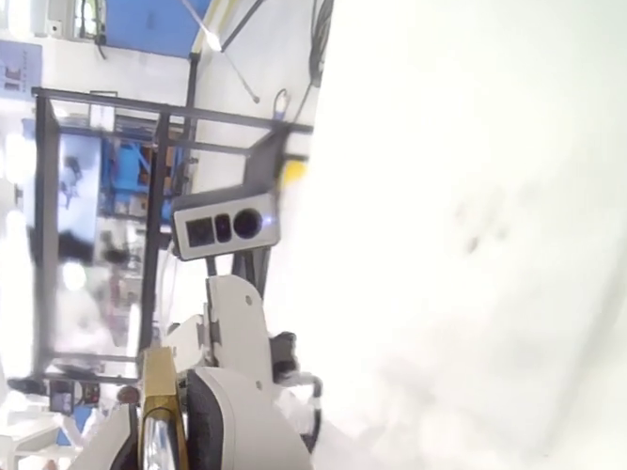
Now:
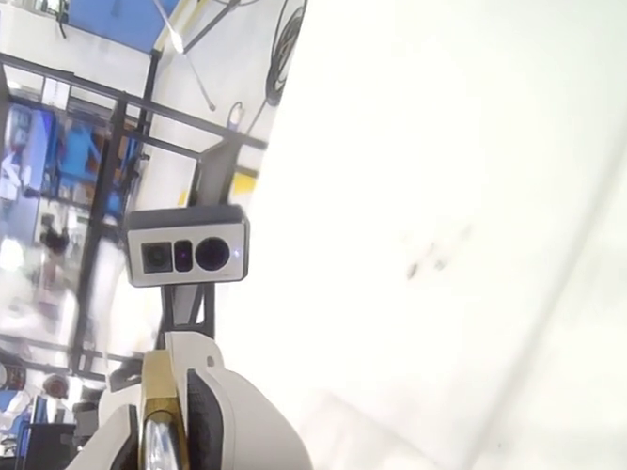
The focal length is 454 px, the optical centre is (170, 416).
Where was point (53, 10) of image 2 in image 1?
[91, 34]
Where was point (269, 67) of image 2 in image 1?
[310, 49]
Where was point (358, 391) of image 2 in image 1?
[429, 373]
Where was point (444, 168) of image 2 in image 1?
[496, 131]
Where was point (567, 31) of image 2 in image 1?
out of view
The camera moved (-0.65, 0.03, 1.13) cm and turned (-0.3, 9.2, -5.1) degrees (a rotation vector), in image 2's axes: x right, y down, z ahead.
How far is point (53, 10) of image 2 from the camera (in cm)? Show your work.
Same point in image 1: (91, 34)
Lens distortion: too large to triangulate
Depth by eye ≈ 363.9 cm
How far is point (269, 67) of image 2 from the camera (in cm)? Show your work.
Same point in image 1: (310, 49)
Lens distortion: too large to triangulate
Depth by eye ≈ 199.8 cm
